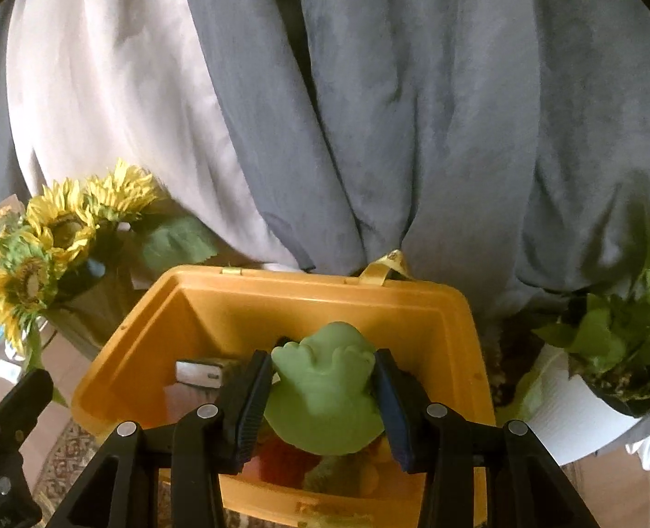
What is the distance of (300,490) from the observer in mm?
108

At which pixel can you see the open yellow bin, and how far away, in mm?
(308, 287), 247 mm

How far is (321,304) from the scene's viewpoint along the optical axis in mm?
248

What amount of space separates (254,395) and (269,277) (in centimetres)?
17.6

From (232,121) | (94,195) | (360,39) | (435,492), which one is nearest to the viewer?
(435,492)

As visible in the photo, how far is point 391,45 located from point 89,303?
37.5cm

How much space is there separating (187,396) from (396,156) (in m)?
0.289

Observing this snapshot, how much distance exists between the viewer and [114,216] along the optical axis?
0.726 ft

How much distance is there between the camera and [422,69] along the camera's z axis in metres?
0.190

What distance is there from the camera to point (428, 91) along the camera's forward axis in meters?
0.196

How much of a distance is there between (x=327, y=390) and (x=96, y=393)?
0.625 feet

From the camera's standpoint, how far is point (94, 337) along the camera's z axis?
9.24 inches

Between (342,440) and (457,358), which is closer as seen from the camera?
(342,440)

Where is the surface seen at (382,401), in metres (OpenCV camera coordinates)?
(0.021, 0.049, 0.092)

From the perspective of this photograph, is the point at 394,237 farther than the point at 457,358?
Yes

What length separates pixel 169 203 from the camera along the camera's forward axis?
29.9 centimetres

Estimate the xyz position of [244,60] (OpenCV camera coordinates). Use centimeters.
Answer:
(-6.5, -16.9, 18.3)

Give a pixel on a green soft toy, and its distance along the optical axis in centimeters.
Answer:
[324, 402], 10.2 centimeters

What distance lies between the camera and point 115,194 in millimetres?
212

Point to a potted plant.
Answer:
[612, 352]
